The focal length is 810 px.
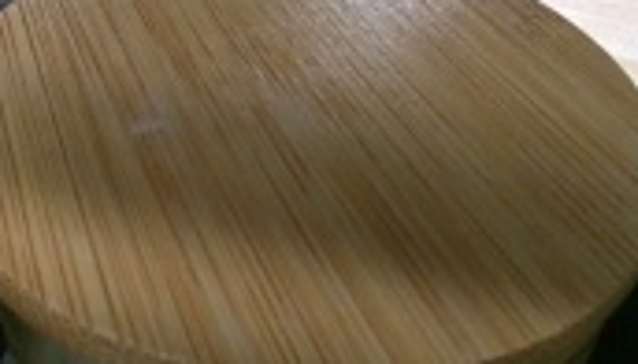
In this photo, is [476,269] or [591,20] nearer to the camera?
[476,269]

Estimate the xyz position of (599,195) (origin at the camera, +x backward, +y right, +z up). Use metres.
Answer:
(-0.077, 0.025, -0.001)

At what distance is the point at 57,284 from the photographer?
62mm

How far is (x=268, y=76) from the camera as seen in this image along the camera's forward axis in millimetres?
84

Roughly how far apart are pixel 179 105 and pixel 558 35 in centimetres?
4.5

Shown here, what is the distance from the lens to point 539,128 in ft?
0.27

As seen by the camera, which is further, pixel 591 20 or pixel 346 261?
pixel 591 20

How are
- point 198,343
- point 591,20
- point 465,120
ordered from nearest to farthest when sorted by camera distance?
point 198,343 < point 465,120 < point 591,20

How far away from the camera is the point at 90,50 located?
0.08 m

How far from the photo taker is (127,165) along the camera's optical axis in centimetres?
7.2

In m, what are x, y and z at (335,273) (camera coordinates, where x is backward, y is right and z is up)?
(-0.067, 0.001, -0.007)

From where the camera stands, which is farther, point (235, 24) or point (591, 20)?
point (591, 20)

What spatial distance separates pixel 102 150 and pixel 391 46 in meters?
0.04

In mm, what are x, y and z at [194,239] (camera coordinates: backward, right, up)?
(-67, -11, -5)

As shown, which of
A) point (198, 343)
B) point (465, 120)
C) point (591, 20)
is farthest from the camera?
point (591, 20)

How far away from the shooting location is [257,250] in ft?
0.22

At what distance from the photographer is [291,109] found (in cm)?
8.1

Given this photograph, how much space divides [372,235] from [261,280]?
0.01m

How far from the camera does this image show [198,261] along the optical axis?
0.215 feet

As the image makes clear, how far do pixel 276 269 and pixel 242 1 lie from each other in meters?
0.04

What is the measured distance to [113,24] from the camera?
0.09 meters

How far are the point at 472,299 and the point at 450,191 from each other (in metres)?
0.01
